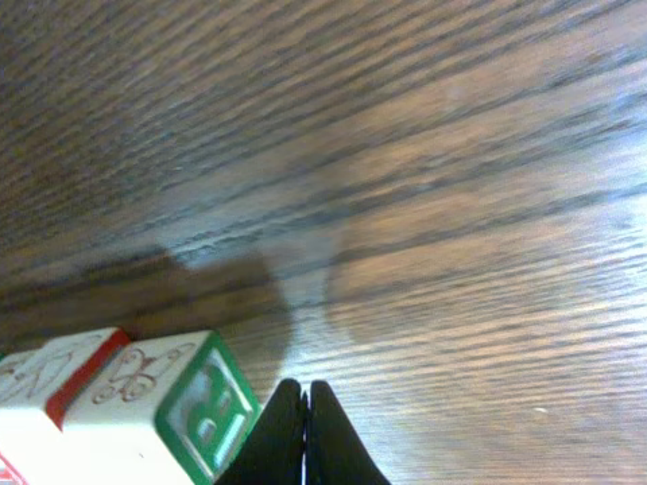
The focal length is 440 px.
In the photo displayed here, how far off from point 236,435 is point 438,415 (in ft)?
0.163

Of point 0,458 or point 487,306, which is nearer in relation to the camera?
point 487,306

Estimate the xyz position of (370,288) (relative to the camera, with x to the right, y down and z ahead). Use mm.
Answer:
(10, 10, 93)

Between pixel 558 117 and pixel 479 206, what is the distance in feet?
0.061

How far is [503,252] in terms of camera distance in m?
0.082

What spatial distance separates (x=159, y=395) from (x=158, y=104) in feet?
0.198

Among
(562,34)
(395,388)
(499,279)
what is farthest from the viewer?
(395,388)

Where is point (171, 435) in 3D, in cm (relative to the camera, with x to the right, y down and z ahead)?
(-3.2, 4.0, 9.0)

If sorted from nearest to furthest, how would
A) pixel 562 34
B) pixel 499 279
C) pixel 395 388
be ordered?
pixel 562 34, pixel 499 279, pixel 395 388

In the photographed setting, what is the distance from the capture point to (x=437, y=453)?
11.3 cm

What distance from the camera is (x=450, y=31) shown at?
0.067 m

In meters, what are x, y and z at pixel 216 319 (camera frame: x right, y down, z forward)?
(-0.027, 0.020, 0.109)

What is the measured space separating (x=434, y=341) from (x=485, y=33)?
60 millimetres

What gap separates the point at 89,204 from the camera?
0.335ft

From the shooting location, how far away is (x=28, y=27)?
84mm

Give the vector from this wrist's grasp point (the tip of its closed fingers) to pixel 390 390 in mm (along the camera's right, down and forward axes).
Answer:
(21, 1, 11)

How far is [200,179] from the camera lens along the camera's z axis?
0.297 ft

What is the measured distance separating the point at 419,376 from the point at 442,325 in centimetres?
1.6

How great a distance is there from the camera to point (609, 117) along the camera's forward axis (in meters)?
0.067

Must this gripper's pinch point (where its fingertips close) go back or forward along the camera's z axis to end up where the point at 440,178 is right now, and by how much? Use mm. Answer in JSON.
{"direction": "back", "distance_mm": 17}

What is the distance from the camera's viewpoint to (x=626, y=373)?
88mm

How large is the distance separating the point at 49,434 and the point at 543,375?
0.366ft

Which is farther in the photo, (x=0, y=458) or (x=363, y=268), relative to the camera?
(x=0, y=458)

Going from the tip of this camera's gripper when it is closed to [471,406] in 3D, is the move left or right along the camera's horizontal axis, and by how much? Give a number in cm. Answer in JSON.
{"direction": "right", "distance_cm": 3.9}

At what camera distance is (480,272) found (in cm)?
8.5

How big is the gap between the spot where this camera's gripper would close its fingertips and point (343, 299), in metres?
0.024
